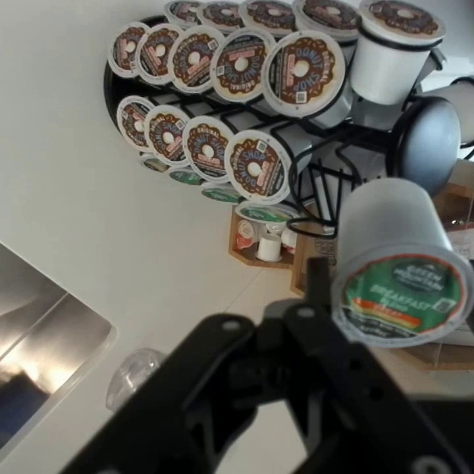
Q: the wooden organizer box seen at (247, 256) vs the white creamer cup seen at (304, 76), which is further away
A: The wooden organizer box sits farther back.
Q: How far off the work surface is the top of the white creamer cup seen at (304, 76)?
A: Its top is 30.7 centimeters up.
